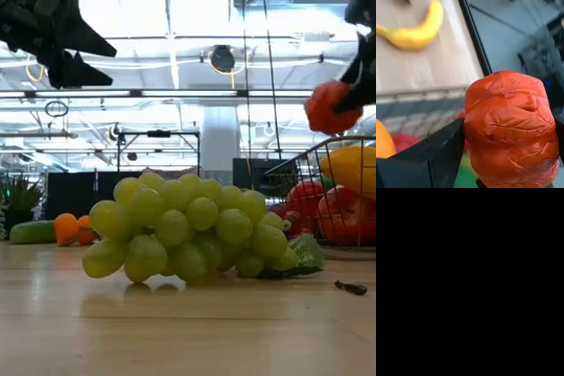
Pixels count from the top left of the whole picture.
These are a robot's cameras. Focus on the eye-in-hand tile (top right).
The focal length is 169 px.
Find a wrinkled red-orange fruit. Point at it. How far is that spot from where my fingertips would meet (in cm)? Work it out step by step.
Where the fingertips would meet: pixel (508, 123), depth ~ 10.9 cm
Wrinkled red-orange fruit: pixel (510, 125), depth ~ 8.3 cm
Forward = object depth - fingertip depth = 8.3 - 10.9 = -2.6 cm
Right of the fingertips ~ -0.2 cm
Down from the fingertips ~ -0.3 cm
Distance = sqrt(forward**2 + right**2 + down**2) = sqrt((-2.6)**2 + (-0.2)**2 + (-0.3)**2) = 2.6 cm
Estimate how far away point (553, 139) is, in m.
0.09
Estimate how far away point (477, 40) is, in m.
0.47
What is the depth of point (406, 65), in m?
0.30
